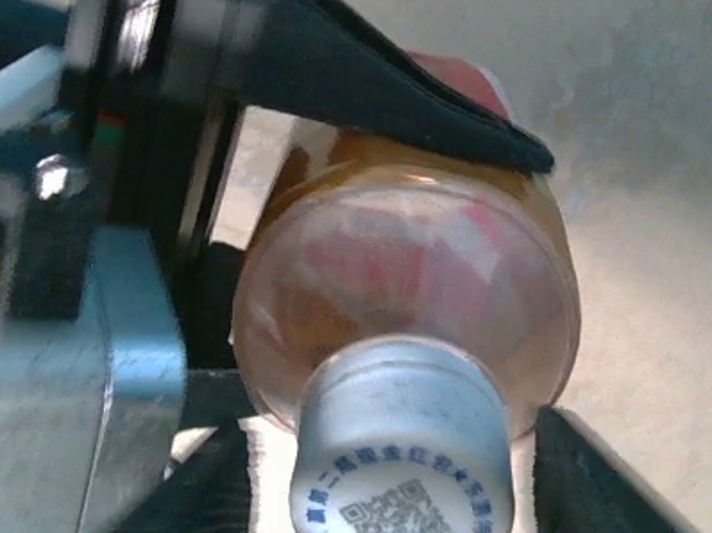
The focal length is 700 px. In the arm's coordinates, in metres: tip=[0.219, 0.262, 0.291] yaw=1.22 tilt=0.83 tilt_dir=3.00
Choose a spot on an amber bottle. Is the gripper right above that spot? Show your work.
Amber bottle: at (408, 269)
Spot straight below the gripper: (393, 447)
Error right in the picture ≈ -0.001 m
Error up in the picture ≈ 0.029 m
Picture right, in the arm's axes = (cos(yaw), sin(yaw)) = (cos(1.22), sin(1.22)) = (0.344, 0.939)
Picture up, in the arm's axes = (-sin(yaw), cos(yaw)) = (-0.939, 0.344)
Move = error right × picture right + error up × picture up = -0.001 × (0.344, 0.939) + 0.029 × (-0.939, 0.344) = (-0.028, 0.009) m
Goal = tip + move = (0.219, 0.262) + (-0.028, 0.009) = (0.191, 0.271) m
Distance to move = √((-0.028)² + 0.009²) = 0.029 m
Lined up (within 0.02 m)? 0.029 ≥ 0.02, so no
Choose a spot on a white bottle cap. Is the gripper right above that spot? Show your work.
White bottle cap: at (401, 492)
Spot straight below the gripper: (393, 447)
Error right in the picture ≈ 0.003 m
Error up in the picture ≈ -0.005 m
Picture right, in the arm's axes = (cos(yaw), sin(yaw)) = (cos(1.22), sin(1.22)) = (0.344, 0.939)
Picture up, in the arm's axes = (-sin(yaw), cos(yaw)) = (-0.939, 0.344)
Move = error right × picture right + error up × picture up = 0.003 × (0.344, 0.939) + (-0.005) × (-0.939, 0.344) = (0.006, 0.001) m
Goal = tip + move = (0.219, 0.262) + (0.006, 0.001) = (0.225, 0.263) m
Distance to move = √(0.006² + 0.001²) = 0.006 m
Lined up (within 0.02 m)? 0.006 < 0.02, so yes
